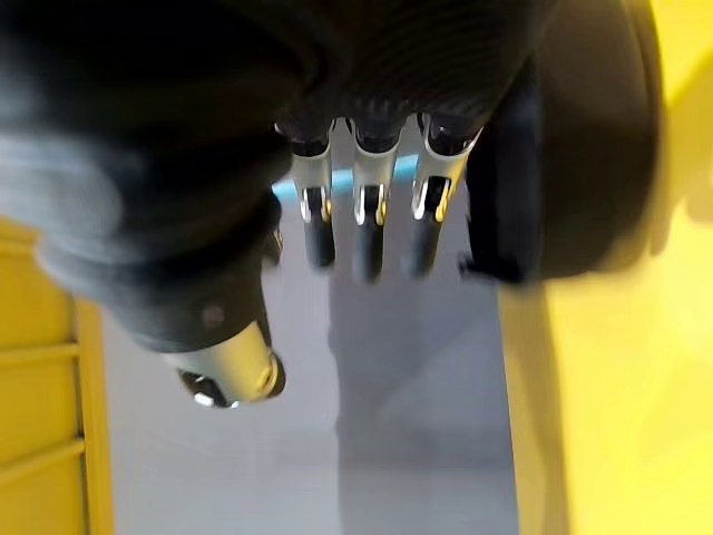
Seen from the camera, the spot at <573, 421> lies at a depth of 16.1 cm.
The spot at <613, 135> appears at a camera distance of 17.0 cm.
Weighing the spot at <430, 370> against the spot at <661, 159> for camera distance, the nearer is the spot at <661, 159>.
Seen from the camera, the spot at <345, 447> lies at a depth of 78.5 cm.
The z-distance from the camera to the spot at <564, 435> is 17.1 cm.
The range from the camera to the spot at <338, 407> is 79.8 cm.
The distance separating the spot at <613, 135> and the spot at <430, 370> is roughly 63.9 cm.
